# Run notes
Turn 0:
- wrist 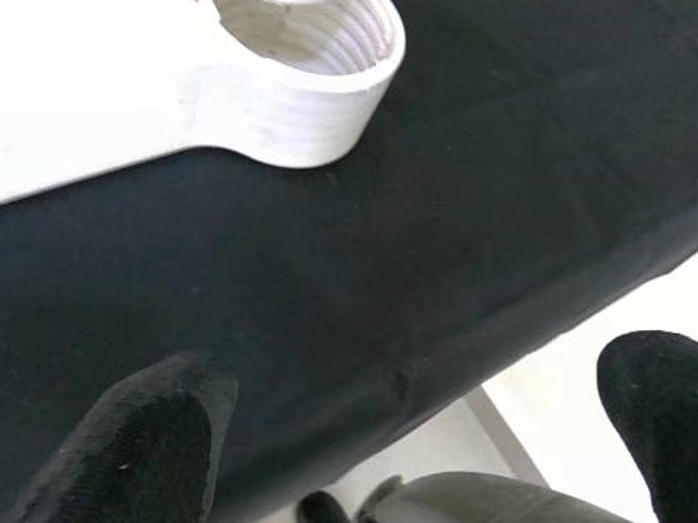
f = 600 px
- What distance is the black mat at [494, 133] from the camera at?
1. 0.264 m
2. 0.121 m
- 1
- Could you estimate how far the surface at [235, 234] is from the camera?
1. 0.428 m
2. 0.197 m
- 2
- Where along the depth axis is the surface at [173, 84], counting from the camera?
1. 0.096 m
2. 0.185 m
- 2
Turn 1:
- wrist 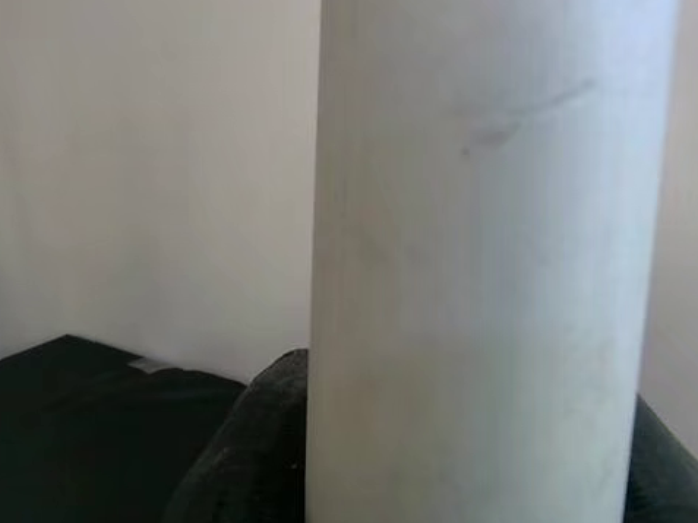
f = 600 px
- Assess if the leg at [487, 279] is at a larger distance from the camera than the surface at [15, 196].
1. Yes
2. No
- 2
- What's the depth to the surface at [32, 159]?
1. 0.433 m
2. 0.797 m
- 2
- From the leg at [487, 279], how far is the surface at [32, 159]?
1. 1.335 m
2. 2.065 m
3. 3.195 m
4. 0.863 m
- 4
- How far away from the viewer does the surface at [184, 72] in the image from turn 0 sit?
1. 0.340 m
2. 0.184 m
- 2
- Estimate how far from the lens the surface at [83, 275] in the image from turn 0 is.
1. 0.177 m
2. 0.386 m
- 1
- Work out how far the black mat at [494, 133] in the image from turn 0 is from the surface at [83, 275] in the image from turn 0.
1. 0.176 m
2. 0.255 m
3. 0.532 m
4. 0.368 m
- 1
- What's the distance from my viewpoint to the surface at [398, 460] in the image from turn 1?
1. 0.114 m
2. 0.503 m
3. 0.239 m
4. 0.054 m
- 4
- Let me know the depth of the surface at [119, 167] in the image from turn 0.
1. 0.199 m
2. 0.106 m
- 1
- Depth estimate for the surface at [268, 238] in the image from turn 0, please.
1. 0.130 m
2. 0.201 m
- 2
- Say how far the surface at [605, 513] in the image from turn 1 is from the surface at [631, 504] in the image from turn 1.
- 0.005 m.
